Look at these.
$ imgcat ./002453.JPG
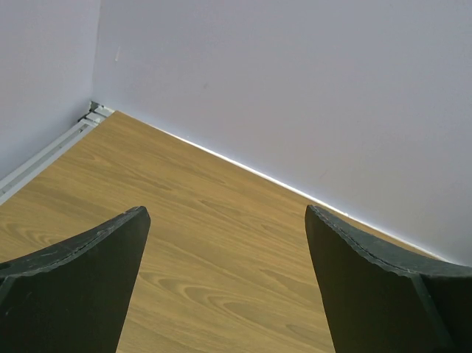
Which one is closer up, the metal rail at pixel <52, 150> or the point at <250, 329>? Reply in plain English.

Of the two, the metal rail at pixel <52, 150> and the point at <250, 329>, the one nearest the camera is the point at <250, 329>.

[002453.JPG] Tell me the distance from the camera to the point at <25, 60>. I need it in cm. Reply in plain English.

The photo places the point at <25, 60> at a depth of 37.8 centimetres.

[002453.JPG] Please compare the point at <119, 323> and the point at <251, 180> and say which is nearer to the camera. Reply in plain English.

Of the point at <119, 323> and the point at <251, 180>, nearest the camera position is the point at <119, 323>.

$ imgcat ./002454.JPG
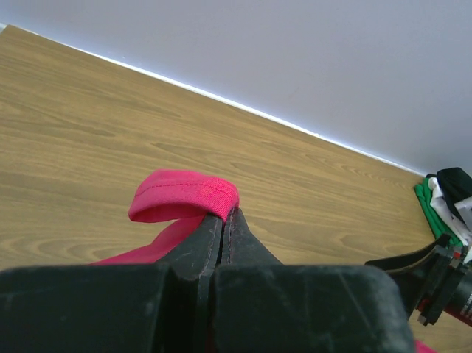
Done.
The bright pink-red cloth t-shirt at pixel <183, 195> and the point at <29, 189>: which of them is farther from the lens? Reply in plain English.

Of the bright pink-red cloth t-shirt at pixel <183, 195> and the point at <29, 189>, the one sitting further away is the point at <29, 189>.

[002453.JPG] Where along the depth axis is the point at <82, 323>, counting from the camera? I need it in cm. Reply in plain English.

The z-distance from the camera to the point at <82, 323> is 8.8 centimetres.

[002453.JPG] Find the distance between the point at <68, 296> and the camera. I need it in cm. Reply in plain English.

The estimated depth of the point at <68, 296> from the camera is 8.1 centimetres.

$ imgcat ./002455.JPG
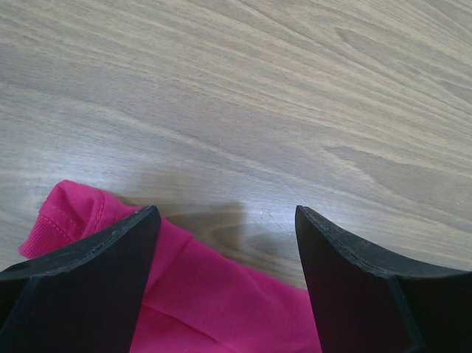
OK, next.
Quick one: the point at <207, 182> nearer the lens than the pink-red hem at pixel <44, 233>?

no

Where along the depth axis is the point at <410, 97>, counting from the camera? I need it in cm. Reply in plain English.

From the viewpoint of this photo, the point at <410, 97> is 24.2 centimetres away.

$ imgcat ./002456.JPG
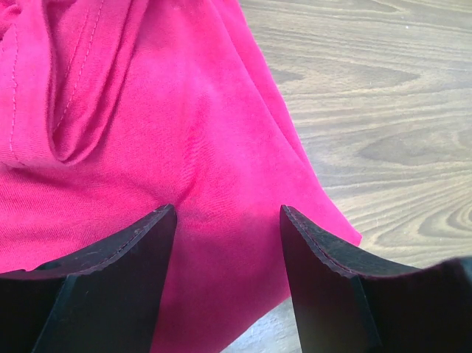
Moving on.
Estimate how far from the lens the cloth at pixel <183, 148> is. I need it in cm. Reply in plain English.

Relative to the camera, the cloth at pixel <183, 148> sits at a depth of 13.9 centimetres.

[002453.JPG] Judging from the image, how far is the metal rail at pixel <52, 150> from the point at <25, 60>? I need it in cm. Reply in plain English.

The metal rail at pixel <52, 150> and the point at <25, 60> are 15.0 centimetres apart.

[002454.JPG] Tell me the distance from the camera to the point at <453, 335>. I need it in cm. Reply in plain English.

Looking through the camera, the point at <453, 335> is about 46.5 centimetres away.

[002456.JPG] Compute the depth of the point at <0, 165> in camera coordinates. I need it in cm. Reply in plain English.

Relative to the camera, the point at <0, 165> sits at a depth of 11.9 centimetres.

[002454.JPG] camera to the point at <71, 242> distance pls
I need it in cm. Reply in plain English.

Seen from the camera, the point at <71, 242> lies at a depth of 29.2 centimetres.

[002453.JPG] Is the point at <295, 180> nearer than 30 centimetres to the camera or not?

no

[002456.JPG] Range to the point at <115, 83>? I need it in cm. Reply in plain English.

In camera coordinates, the point at <115, 83> has a depth of 13.2 centimetres.

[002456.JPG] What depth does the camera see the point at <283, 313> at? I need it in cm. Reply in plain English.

The point at <283, 313> appears at a camera distance of 16.7 centimetres.

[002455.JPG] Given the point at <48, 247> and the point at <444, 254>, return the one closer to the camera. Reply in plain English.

Measured from the camera, the closer of the point at <48, 247> and the point at <444, 254> is the point at <48, 247>.

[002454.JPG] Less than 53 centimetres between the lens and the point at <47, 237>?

yes

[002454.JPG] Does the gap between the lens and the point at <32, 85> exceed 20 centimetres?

yes

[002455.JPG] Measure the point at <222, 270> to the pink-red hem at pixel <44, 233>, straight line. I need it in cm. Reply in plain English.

The straight-line distance between the point at <222, 270> and the pink-red hem at pixel <44, 233> is 9.0 centimetres.

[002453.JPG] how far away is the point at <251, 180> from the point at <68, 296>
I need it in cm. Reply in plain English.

The point at <251, 180> lies at a distance from the point at <68, 296> of about 53.3 centimetres.

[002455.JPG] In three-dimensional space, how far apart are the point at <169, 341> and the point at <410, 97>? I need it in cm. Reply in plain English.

Between the point at <169, 341> and the point at <410, 97>, the distance is 25.7 centimetres.

